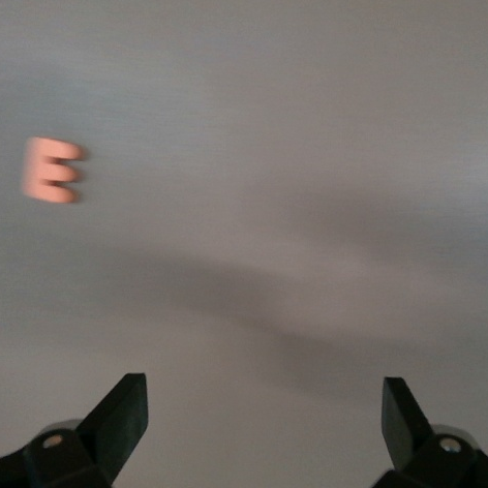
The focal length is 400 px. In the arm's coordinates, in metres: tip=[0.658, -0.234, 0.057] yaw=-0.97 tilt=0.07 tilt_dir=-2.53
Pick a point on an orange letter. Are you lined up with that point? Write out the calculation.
Orange letter: pixel (44, 170)
Going straight down, the gripper lands at: (272, 335)
Offset right in the image ≈ -0.118 m
Offset up in the image ≈ 0.095 m
Image right, in the arm's axes = (cos(yaw), sin(yaw)) = (cos(-0.97), sin(-0.97)) = (0.565, -0.825)
Image up, in the arm's axes = (-sin(yaw), cos(yaw)) = (0.825, 0.565)
Move = offset right × image right + offset up × image up = -0.118 × (0.565, -0.825) + 0.095 × (0.825, 0.565) = (0.012, 0.151) m
Goal = tip + move = (0.658, -0.234) + (0.012, 0.151) = (0.670, -0.083) m
Distance to move = √(0.012² + 0.151²) = 0.151 m
Lined up (within 0.02 m)? 0.151 ≥ 0.02, so no
